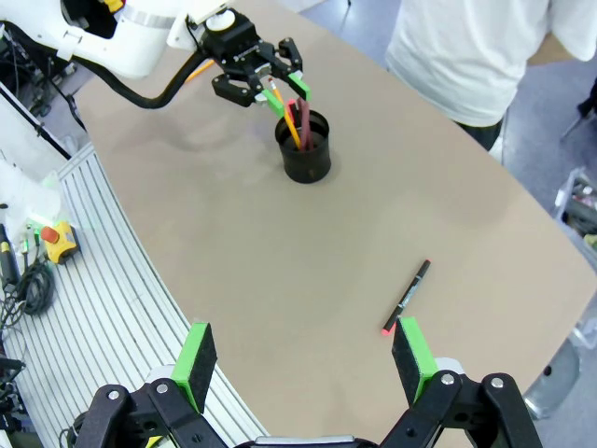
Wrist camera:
Q: Tell me the distance between the camera and the black pen located at (406, 297). Report lengths in millimetres. Use a full sentence.
A: In this image, the depth of the black pen located at (406, 297) is roughly 481 mm.
Q: what depth is the holder located at (306, 155) at
Report lengths in millimetres. Use a full sentence.
A: The holder located at (306, 155) is at a depth of 498 mm.
Q: Distance of point (373, 34) relative to the holder located at (306, 155)? Report lengths in millimetres. Use a full sentence.
A: Point (373, 34) lies at a distance from the holder located at (306, 155) of about 2009 mm.
Q: Compared with point (309, 347), is point (125, 414) closer to the camera? Reply YES or NO.
A: YES
Q: Verify: point (528, 121) has smaller depth from the camera than point (469, 161). Reply YES or NO.
A: NO
Q: Report the depth value at point (482, 159). Report lengths in millimetres. Use a full sentence.
A: Along the camera's viewing axis, point (482, 159) is 555 mm out.
